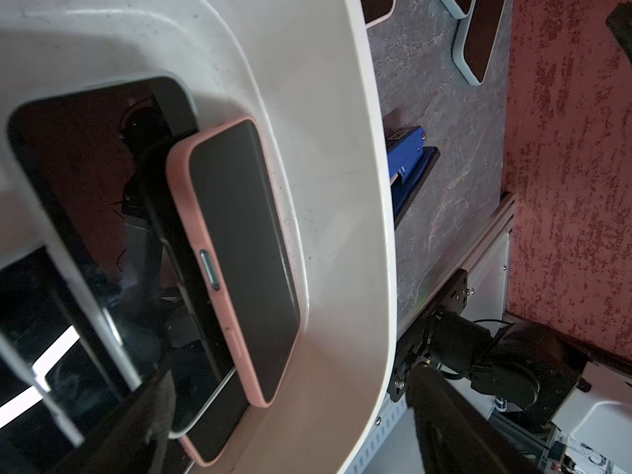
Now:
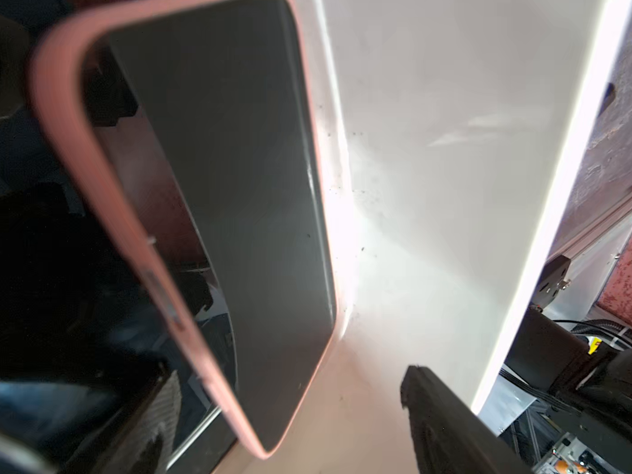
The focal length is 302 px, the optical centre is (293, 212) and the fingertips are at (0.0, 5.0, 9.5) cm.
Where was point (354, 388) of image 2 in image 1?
[319, 366]
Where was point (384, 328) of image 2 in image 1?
[331, 317]
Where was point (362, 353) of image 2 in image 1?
[320, 339]
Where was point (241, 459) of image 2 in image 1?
[252, 422]
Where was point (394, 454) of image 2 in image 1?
[351, 411]
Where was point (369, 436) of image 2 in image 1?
[335, 398]
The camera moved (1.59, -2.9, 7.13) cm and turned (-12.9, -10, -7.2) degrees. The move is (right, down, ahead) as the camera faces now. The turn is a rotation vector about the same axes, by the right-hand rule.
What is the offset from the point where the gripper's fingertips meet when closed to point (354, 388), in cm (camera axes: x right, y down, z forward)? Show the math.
Same point in image 1: (319, 366)
Lens distortion: small
With the camera's turn undone = (319, 366) rotated by (12.9, 10, 7.2) degrees = (354, 296)
Parallax in y = 296 - 388 = -92 px
Pixels from centre = 296 - 212 = 84 px
Depth = (focal length * move down - pixels from centre * move ahead) / parallax = (302 * (-2.9) - 84 * 7.13) / (-92) = (-875.8 - 598.92) / (-92) = -1474.72 / (-92) = 16.0 cm
Right of the camera: about 3.3 cm
Down from the camera: about 8.7 cm
Offset = (right, down, depth) - fingertips = (3.3, 8.7, 16.0) - (0.0, 5.0, 9.5) = (3.3, 3.7, 6.5) cm
Between the fingers? no
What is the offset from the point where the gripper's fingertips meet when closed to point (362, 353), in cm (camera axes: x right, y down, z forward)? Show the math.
Same point in image 1: (320, 339)
Lens distortion: small
With the camera's turn undone = (320, 339) rotated by (12.9, 10, 7.2) degrees = (359, 272)
Parallax in y = 272 - 353 = -81 px
Pixels from centre = 272 - 212 = 60 px
Depth = (focal length * move down - pixels from centre * move ahead) / parallax = (302 * (-2.9) - 60 * 7.13) / (-81) = (-875.8 - 427.8) / (-81) = -1303.6 / (-81) = 16.1 cm
Right of the camera: about 3.7 cm
Down from the camera: about 7.0 cm
Offset = (right, down, depth) - fingertips = (3.7, 7.0, 16.1) - (0.0, 5.0, 9.5) = (3.7, 2.0, 6.6) cm
Between the fingers? no
